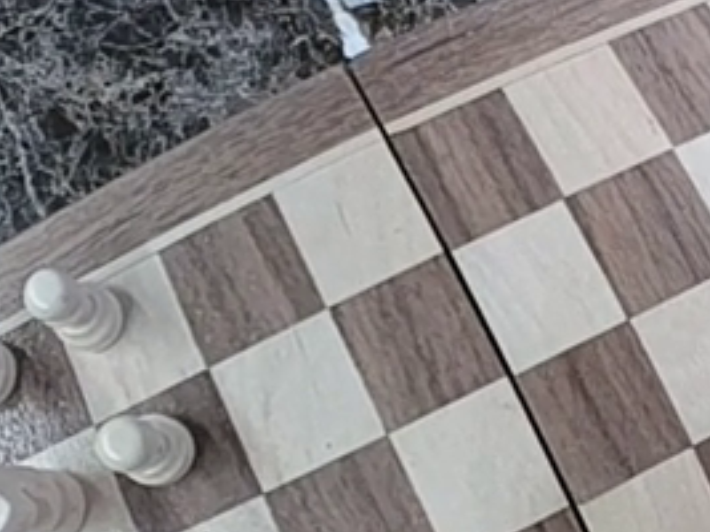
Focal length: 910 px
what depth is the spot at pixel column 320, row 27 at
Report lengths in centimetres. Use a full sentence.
The spot at pixel column 320, row 27 lies at roughly 24.9 cm from the camera.

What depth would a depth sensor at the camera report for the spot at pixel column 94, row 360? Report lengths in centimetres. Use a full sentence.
The distance between the lens and the spot at pixel column 94, row 360 is 20.4 cm.

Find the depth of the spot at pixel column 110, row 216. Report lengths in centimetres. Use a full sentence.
The spot at pixel column 110, row 216 lies at roughly 21.3 cm from the camera.

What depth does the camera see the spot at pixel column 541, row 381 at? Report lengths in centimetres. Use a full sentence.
Along the camera's viewing axis, the spot at pixel column 541, row 381 is 19.0 cm out.

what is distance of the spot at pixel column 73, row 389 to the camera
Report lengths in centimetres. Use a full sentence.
Measured from the camera, the spot at pixel column 73, row 389 is 20.2 cm away.

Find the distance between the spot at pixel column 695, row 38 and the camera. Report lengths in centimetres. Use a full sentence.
Looking through the camera, the spot at pixel column 695, row 38 is about 20.9 cm away.

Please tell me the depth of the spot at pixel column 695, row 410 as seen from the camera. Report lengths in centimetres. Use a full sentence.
The camera's distance to the spot at pixel column 695, row 410 comes out to 18.5 cm.

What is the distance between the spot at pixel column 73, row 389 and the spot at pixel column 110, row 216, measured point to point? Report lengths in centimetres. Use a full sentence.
The spot at pixel column 110, row 216 lies at a distance from the spot at pixel column 73, row 389 of about 4.2 cm.

